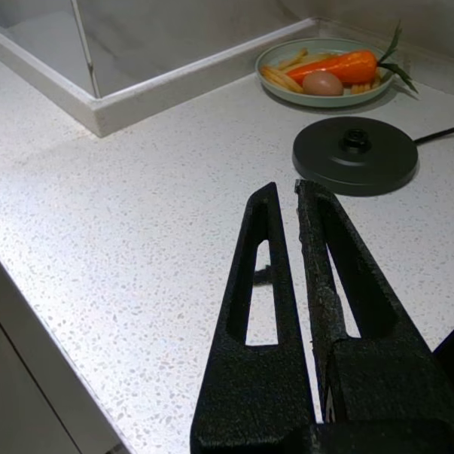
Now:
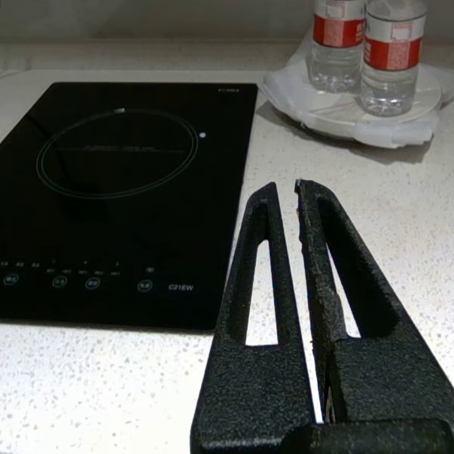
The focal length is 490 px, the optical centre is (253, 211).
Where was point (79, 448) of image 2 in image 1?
out of view
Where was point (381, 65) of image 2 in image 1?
out of view
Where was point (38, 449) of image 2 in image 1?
out of view
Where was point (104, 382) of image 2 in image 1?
out of view
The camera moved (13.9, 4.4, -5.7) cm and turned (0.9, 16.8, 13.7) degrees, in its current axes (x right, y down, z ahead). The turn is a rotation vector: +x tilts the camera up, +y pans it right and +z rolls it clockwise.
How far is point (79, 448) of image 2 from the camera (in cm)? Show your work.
In image 1: out of view, so can't triangulate
Depth: about 31.9 cm
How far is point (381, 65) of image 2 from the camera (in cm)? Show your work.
In image 1: out of view, so can't triangulate
Depth: about 52.6 cm
